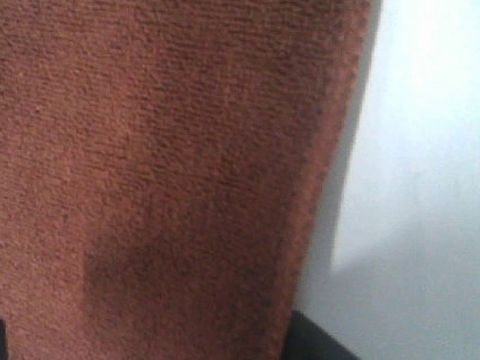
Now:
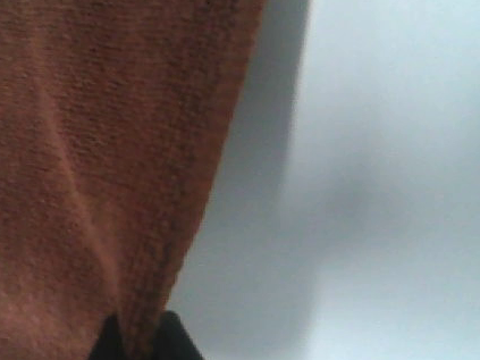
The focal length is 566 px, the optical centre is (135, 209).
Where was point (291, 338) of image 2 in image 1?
out of view
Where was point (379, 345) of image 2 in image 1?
out of view
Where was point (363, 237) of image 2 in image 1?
out of view
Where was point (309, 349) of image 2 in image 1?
out of view
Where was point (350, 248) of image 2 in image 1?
out of view
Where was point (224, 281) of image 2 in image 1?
out of view
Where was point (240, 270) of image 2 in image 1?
out of view
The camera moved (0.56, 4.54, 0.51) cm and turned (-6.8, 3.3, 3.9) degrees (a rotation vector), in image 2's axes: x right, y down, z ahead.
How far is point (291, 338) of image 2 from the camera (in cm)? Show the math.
In image 1: out of view, so can't triangulate
Estimated depth ~ 14.4 cm
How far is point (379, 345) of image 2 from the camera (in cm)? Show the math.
In image 1: out of view, so can't triangulate
Estimated depth ~ 13.4 cm
